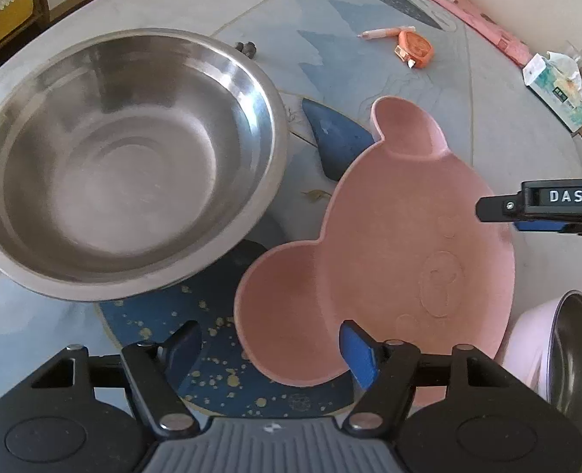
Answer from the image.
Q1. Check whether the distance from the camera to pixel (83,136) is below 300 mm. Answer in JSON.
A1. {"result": true}

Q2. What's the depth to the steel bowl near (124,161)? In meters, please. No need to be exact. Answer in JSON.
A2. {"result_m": 0.20}

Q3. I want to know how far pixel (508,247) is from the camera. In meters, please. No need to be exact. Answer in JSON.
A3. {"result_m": 0.22}

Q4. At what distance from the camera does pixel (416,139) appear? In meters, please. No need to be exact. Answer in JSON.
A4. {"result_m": 0.25}

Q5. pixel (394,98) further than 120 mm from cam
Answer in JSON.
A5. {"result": true}

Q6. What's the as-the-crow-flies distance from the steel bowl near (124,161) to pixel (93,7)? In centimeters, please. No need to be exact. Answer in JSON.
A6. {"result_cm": 27}

